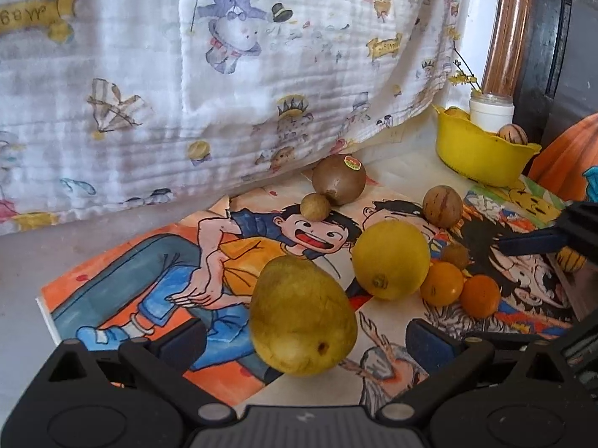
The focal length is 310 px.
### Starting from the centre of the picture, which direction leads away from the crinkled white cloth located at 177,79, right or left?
Right.

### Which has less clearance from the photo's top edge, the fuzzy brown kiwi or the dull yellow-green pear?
The fuzzy brown kiwi.

